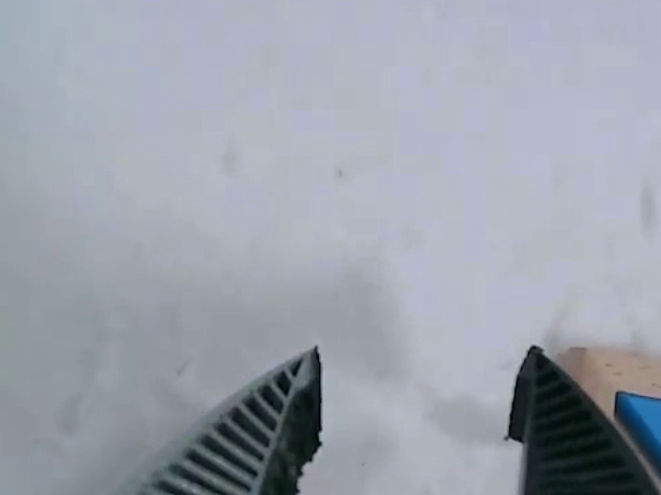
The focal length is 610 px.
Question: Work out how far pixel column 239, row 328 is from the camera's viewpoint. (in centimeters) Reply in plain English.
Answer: From the viewpoint of this photo, pixel column 239, row 328 is 15.4cm away.

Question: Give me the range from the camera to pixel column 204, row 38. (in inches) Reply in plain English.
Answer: Relative to the camera, pixel column 204, row 38 sits at a depth of 6.7in.

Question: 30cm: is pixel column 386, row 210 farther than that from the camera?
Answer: no

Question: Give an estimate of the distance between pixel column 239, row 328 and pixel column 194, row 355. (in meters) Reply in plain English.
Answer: The vector from pixel column 239, row 328 to pixel column 194, row 355 has a length of 0.013m.

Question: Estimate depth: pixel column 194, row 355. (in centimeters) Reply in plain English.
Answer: The camera is separated from pixel column 194, row 355 by 15.2cm.

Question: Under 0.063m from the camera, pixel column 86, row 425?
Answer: no

